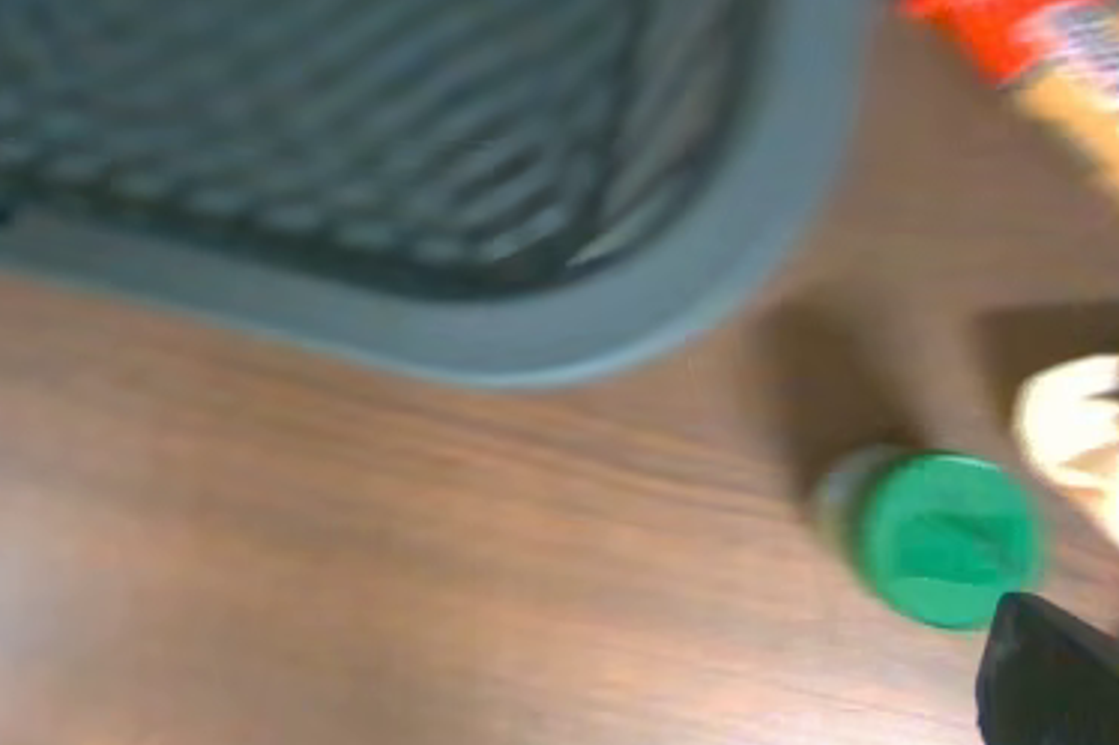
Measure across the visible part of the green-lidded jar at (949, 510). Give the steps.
Real size ≈ 6.6 cm
Opposite edges: (866, 584), (999, 468)
Apparent size = sqrt((999 - 866)^2 + (584 - 468)^2) = 176 px
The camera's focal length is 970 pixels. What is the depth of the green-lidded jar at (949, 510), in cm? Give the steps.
Distance = focal length * real size / apparent size = 970 * 6.6 / 176 = 36.4 cm
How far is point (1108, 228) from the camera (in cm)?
44.8
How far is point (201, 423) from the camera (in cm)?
47.3
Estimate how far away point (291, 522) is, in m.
0.464
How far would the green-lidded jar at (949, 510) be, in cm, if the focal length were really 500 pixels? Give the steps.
Distance = focal length * real size / apparent size = 500 * 6.6 / 176 = 18.8 cm
